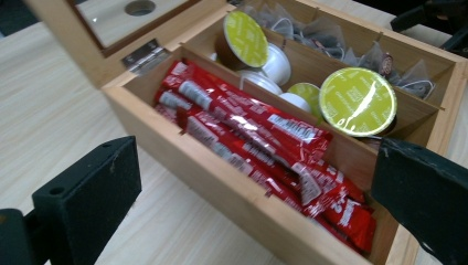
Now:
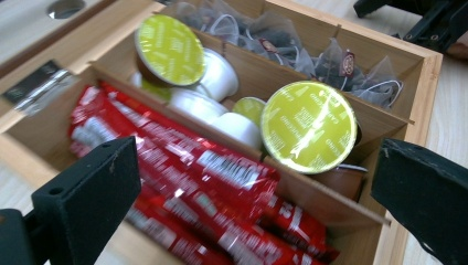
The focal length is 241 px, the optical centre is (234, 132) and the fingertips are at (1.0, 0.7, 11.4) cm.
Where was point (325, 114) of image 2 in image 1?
[371, 92]
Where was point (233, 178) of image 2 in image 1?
[296, 134]
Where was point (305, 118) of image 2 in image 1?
[355, 94]
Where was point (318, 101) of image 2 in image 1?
[366, 82]
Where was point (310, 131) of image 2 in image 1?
[359, 105]
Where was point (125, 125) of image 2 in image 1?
[213, 87]
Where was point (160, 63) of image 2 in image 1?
[239, 47]
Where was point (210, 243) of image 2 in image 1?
[277, 177]
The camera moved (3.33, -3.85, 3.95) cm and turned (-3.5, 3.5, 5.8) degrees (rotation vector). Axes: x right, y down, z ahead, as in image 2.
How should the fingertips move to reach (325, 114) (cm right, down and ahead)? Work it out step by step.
Same point in image 1: (371, 92)
Lens distortion: small
Without the rotation = (371, 92) rotated by (3.5, -3.5, -5.8) degrees = (349, 65)
Disparity in y = 65 − 114 = -49 px
Pixels from centre = 65 − 132 = -67 px
Depth = (focal length × move down − pixels from centre × move ahead) / disparity = (241 × (-3.85) − (-67) × 3.95) / (-49) = (-927.85 − (-264.65)) / (-49) = -663.2 / (-49) = 13.5 cm
Right of the camera = (x − centre x) × depth / focal length = (325 − 234) × 13.5 / 241 = 5.1 cm
Down from the camera = (y − centre y) × depth / focal length = (114 − 132) × 13.5 / 241 = -1.0 cm
Offset = (right, down, depth) − fingertips = (5.1, -1.0, 13.5) − (1.0, 0.7, 11.4) = (4.1, -1.7, 2.1) cm
If I closed now, would that point be between the fingertips? no
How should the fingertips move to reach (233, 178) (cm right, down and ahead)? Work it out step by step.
Same point in image 1: (296, 134)
Lens distortion: small
Without the rotation = (296, 134) rotated by (3.5, -3.5, -5.8) degrees = (280, 114)
Disparity in y = 114 − 178 = -64 px
Pixels from centre = 114 − 132 = -18 px
Depth = (focal length × move down − pixels from centre × move ahead) / disparity = (241 × (-3.85) − (-18) × 3.95) / (-64) = (-927.85 − (-71.1)) / (-64) = -856.75 / (-64) = 13.4 cm
Right of the camera = (x − centre x) × depth / focal length = (233 − 234) × 13.4 / 241 = -0.1 cm
Down from the camera = (y − centre y) × depth / focal length = (178 − 132) × 13.4 / 241 = 2.6 cm
Offset = (right, down, depth) − fingertips = (-0.1, 2.6, 13.4) − (1.0, 0.7, 11.4) = (-1.1, 1.9, 2.0) cm
If I closed now, would that point be between the fingertips? no
